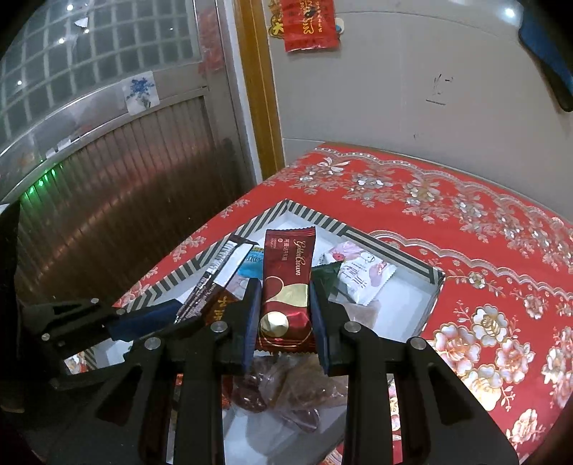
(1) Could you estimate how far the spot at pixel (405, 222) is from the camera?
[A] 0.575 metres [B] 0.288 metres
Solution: [B]
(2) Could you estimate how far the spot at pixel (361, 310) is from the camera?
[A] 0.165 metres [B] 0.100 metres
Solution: [A]
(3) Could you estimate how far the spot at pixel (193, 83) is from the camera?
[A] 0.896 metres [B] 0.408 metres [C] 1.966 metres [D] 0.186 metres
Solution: [B]
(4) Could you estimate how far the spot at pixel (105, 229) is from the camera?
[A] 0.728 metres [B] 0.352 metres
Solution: [B]
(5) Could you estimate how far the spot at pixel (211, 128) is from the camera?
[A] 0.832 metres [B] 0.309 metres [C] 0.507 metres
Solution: [C]
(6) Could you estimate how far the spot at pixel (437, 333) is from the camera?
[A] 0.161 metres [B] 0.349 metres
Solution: [A]
